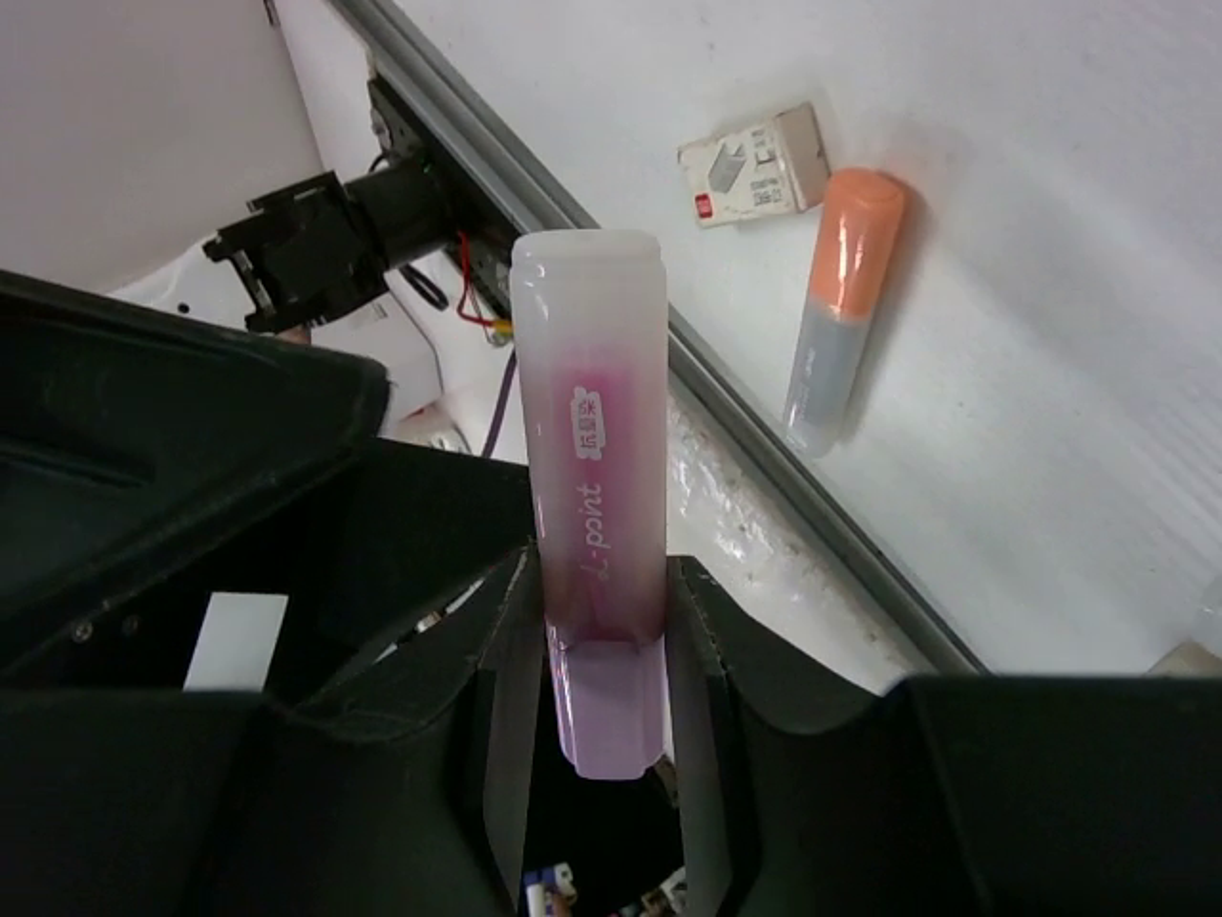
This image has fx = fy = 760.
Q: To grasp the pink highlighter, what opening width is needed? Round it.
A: 2cm
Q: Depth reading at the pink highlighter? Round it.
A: 10cm
